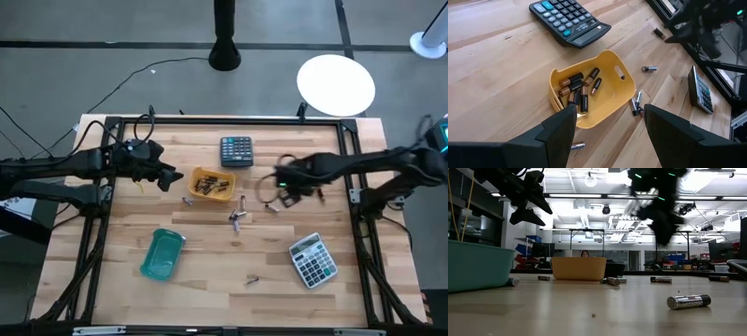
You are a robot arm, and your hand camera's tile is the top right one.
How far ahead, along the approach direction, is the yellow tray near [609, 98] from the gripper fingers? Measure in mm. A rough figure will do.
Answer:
201 millimeters.
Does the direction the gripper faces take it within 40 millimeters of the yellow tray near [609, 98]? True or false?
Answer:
False.
